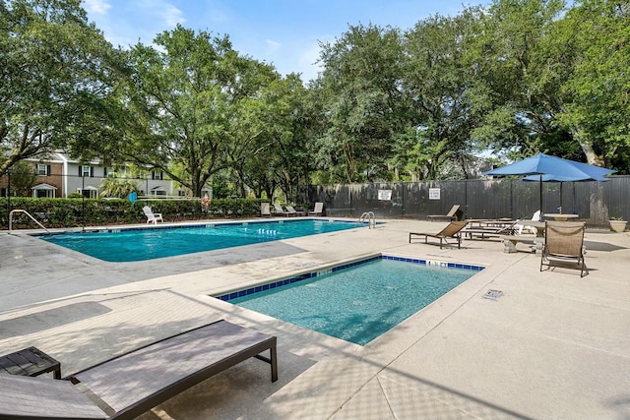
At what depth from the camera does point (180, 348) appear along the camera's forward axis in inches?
75.9

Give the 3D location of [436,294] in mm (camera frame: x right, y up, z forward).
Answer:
(1720, -1198, 4840)

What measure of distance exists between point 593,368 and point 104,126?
1615cm

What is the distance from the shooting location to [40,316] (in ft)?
10.3

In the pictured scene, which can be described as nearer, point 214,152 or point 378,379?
point 378,379

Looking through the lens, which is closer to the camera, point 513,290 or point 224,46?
point 513,290

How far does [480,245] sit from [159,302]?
7.15m

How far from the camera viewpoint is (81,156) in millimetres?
14734

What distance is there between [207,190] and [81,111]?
17.1 metres

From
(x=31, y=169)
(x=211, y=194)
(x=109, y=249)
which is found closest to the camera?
(x=109, y=249)

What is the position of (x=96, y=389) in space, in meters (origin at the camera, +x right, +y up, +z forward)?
(-0.98, -0.81, 1.54)

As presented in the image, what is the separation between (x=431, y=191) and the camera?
53.8 ft

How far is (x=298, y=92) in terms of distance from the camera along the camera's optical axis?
20.0 m

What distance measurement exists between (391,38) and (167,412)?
20228 mm

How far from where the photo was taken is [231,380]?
211cm

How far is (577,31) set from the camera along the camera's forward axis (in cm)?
1295

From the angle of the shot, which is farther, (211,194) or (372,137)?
(211,194)

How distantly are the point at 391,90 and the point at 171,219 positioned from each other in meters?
13.6

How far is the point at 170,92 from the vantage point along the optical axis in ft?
54.9

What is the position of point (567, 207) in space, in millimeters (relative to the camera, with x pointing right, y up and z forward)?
(9465, 111, 12820)

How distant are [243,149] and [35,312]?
667 inches

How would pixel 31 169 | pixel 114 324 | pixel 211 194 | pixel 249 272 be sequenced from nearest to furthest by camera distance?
pixel 114 324
pixel 249 272
pixel 31 169
pixel 211 194

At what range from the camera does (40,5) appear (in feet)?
42.1
